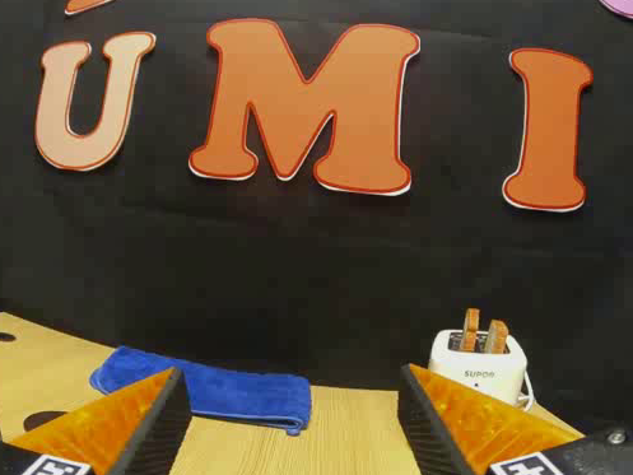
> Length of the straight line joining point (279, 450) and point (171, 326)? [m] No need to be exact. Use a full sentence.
Taking depth into account, point (279, 450) and point (171, 326) are 0.36 m apart.
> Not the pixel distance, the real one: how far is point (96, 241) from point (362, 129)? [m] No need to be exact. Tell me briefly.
distance from point (96, 241) to point (362, 129) is roughly 0.56 m
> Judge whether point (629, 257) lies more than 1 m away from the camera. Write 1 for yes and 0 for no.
0
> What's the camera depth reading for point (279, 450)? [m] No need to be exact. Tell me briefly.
By my estimate, point (279, 450) is 0.48 m from the camera.
